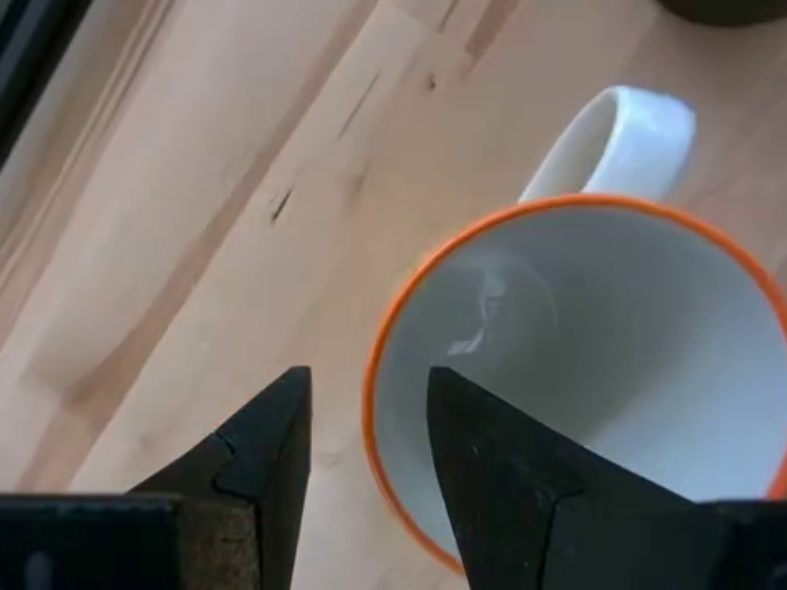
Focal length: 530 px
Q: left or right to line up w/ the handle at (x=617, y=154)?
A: right
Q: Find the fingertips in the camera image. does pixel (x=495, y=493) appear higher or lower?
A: lower
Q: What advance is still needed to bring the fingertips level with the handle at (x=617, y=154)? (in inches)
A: 0.7 inches
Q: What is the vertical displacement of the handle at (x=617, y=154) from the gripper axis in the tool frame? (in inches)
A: up 1.8 inches
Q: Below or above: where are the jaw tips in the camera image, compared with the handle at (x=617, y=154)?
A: below
